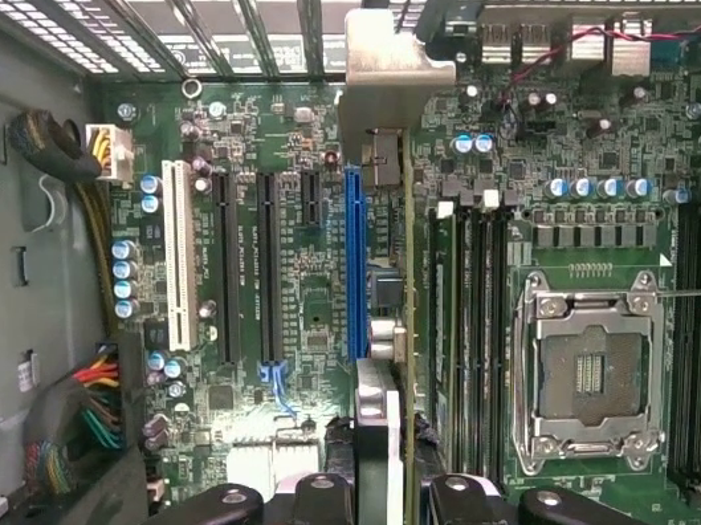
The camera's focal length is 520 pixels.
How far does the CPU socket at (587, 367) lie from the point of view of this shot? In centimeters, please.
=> 25.6 centimeters
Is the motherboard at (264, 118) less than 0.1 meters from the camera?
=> No
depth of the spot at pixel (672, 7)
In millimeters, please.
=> 215 millimeters
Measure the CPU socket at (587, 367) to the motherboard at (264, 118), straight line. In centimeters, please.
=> 19.9 centimeters
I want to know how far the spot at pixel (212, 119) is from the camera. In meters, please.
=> 0.246 meters
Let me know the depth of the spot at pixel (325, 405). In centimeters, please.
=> 25.5 centimeters
